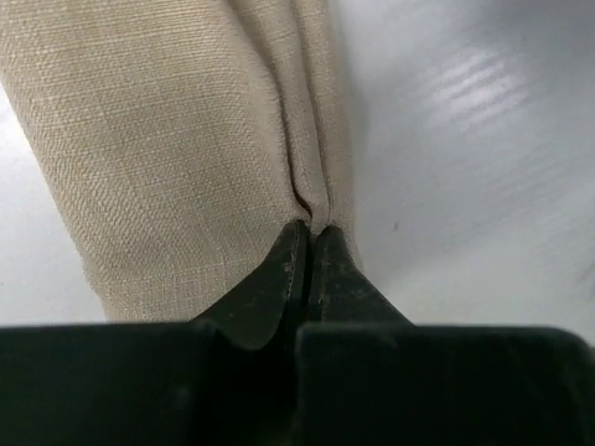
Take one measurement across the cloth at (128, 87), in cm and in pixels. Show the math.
Real size ~ 9.0 cm
Edge pixels: (12, 105), (333, 56)
Size in the image = sqrt((333 - 12)**2 + (105 - 56)**2) = 325 px
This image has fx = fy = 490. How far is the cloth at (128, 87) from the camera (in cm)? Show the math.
Depth = focal length * real size / size in the image = 490 * 9.0 / 325 = 13.6 cm
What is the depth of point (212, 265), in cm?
15.3
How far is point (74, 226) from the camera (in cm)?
14.4
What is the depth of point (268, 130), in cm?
13.9
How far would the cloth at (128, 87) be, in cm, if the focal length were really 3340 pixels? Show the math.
Depth = focal length * real size / size in the image = 3340 * 9.0 / 325 = 92.5 cm
